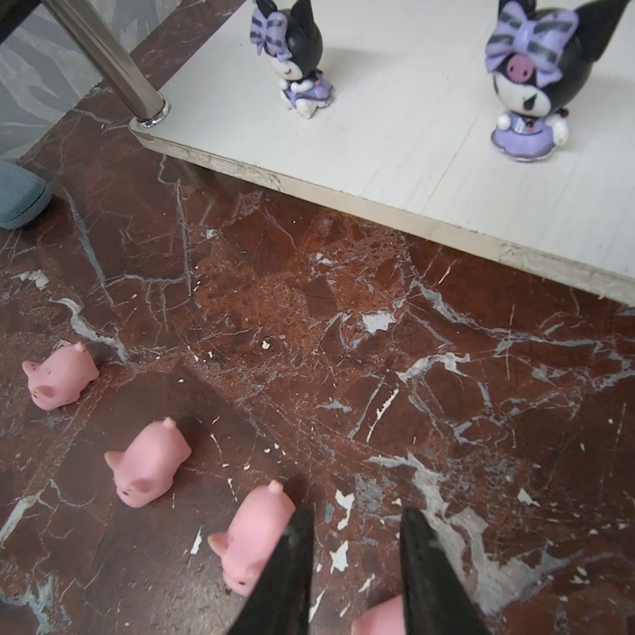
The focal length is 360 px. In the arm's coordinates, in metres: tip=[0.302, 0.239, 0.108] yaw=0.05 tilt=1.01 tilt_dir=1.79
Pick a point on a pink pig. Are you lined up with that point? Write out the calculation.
Pink pig: at (60, 378)
Where the gripper would land if lowered straight down: (401, 531)
Gap right in the image ≈ -0.230 m
Gap up in the image ≈ 0.093 m
Image right, in the arm's axes = (cos(yaw), sin(yaw)) = (cos(0.05), sin(0.05)) = (0.999, 0.050)
Image up, in the arm's axes = (-sin(yaw), cos(yaw)) = (-0.050, 0.999)
Move = gap right · image right + gap up · image up = -0.230 · (0.999, 0.050) + 0.093 · (-0.050, 0.999) = (-0.234, 0.081) m
New position = tip + move = (0.302, 0.239) + (-0.234, 0.081) = (0.068, 0.320) m
Distance to move = √((-0.234)² + 0.081²) = 0.248 m
Lined up (within 0.02 m)? 0.248 ≥ 0.02, so no
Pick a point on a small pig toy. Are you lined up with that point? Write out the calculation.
Small pig toy: at (144, 468)
Where the gripper would land if lowered straight down: (401, 531)
Gap right in the image ≈ -0.140 m
Gap up in the image ≈ 0.032 m
Image right, in the arm's axes = (cos(yaw), sin(yaw)) = (cos(0.05), sin(0.05)) = (0.999, 0.050)
Image up, in the arm's axes = (-sin(yaw), cos(yaw)) = (-0.050, 0.999)
Move = gap right · image right + gap up · image up = -0.140 · (0.999, 0.050) + 0.032 · (-0.050, 0.999) = (-0.141, 0.025) m
New position = tip + move = (0.302, 0.239) + (-0.141, 0.025) = (0.161, 0.264) m
Distance to move = √((-0.141)² + 0.025²) = 0.143 m
Lined up (within 0.02 m)? 0.143 ≥ 0.02, so no
